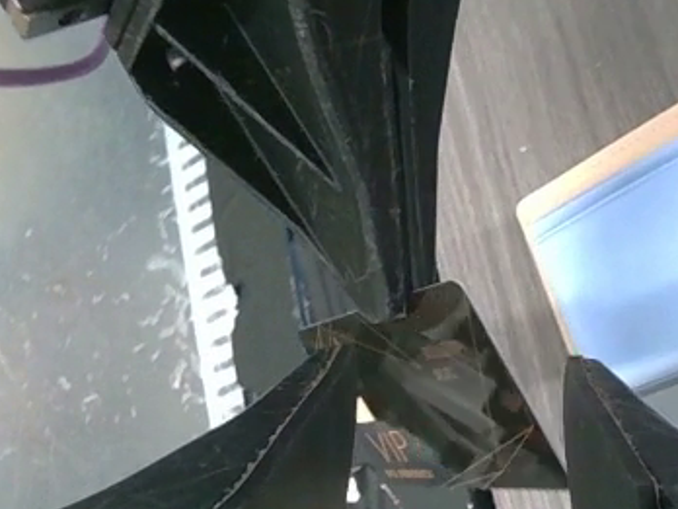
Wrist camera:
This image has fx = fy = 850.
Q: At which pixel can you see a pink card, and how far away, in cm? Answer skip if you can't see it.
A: skip
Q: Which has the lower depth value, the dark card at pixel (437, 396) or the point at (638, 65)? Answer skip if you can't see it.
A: the dark card at pixel (437, 396)
